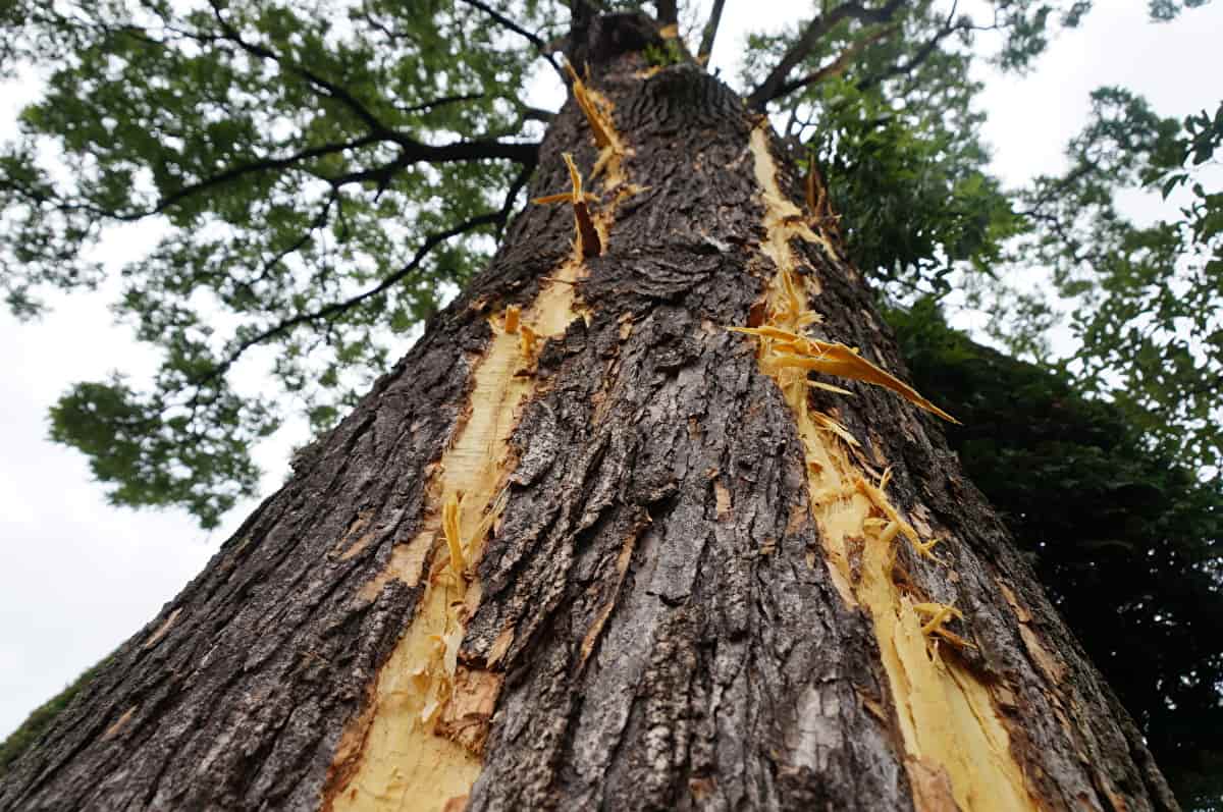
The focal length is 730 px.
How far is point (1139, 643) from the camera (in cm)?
160.5
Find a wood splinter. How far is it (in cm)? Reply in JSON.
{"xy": [580, 212], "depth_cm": 124.9}
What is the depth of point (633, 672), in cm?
77.3
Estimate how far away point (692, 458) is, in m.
0.930
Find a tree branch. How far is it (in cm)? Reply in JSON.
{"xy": [356, 299], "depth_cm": 312.5}
